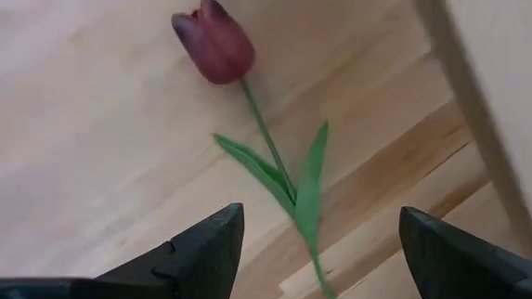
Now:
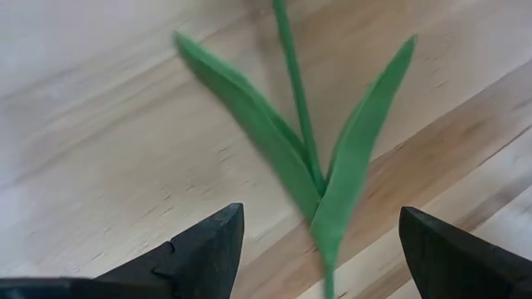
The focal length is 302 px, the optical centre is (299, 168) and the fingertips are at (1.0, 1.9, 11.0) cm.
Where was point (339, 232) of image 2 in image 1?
[313, 229]
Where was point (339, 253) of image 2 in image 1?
[318, 243]
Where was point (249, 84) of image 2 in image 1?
[252, 151]
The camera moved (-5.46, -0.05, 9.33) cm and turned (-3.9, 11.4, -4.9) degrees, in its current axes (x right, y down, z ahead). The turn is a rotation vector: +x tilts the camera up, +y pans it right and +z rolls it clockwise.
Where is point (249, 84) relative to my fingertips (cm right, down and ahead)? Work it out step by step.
In image 1: (252, 151)
Lens distortion: small
Corrected for the turn = (252, 151) rotated by (3.9, -11.4, 4.9) degrees = (190, 122)
Shift in x = 190 - 249 = -59 px
Pixels from centre = 190 - 299 = -109 px
Depth = (focal length * move right - pixels from centre * move ahead) / shift = (302 * (-5.46) - (-109) * 9.33) / (-59) = (-1648.92 - (-1016.97)) / (-59) = -631.95 / (-59) = 10.7 cm
Right of the camera = (x - centre x) * depth / focal length = (249 - 299) * 10.7 / 302 = -1.8 cm
Down from the camera = (y - centre y) * depth / focal length = (84 - 168) * 10.7 / 302 = -3.0 cm
From the fingertips = (right, down, depth) - fingertips = (-1.8, -3.0, 10.7) - (1.0, 1.9, 11.0) = (-2.8, -4.9, -0.3) cm
Would closing now pinch that exact spot? no
